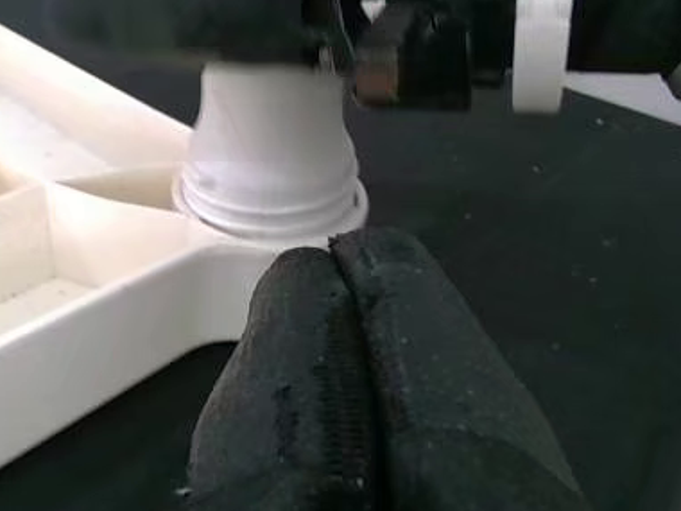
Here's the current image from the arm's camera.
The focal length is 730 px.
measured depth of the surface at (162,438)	19.3 cm.
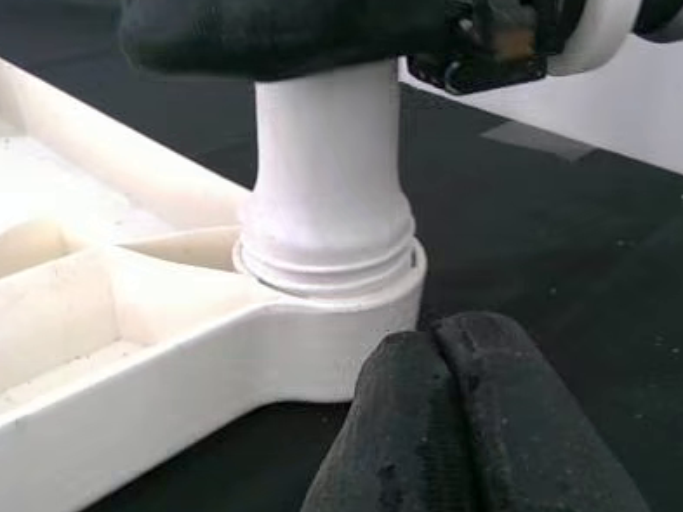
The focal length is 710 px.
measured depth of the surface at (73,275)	22.1 cm.
